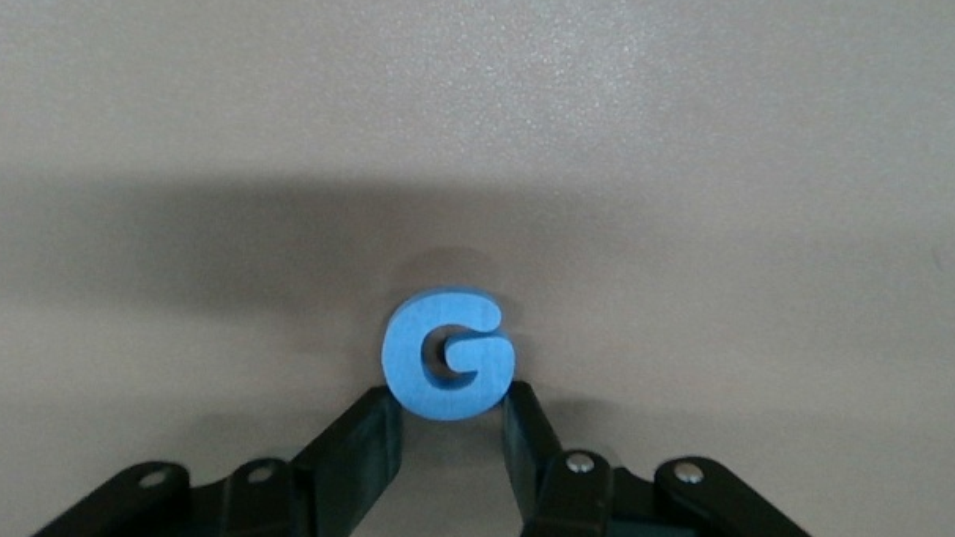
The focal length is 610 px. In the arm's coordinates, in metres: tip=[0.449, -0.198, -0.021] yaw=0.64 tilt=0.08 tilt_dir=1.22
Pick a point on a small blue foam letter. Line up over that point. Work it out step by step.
Small blue foam letter: at (478, 353)
Going straight down, the gripper lands at: (450, 411)
Offset right in the picture ~ 0.007 m
Offset up in the picture ~ 0.022 m
Picture right, in the arm's axes = (cos(yaw), sin(yaw)) = (cos(0.64), sin(0.64)) = (0.802, 0.597)
Picture up, in the arm's axes = (-sin(yaw), cos(yaw)) = (-0.597, 0.802)
Move = offset right * picture right + offset up * picture up = 0.007 * (0.802, 0.597) + 0.022 * (-0.597, 0.802) = (-0.008, 0.022) m
Goal = tip + move = (0.449, -0.198) + (-0.008, 0.022) = (0.441, -0.176) m
Distance to move = sqrt((-0.008)**2 + 0.022**2) = 0.023 m
Lined up to begin with (within 0.02 m)? 0.023 >= 0.02, so no
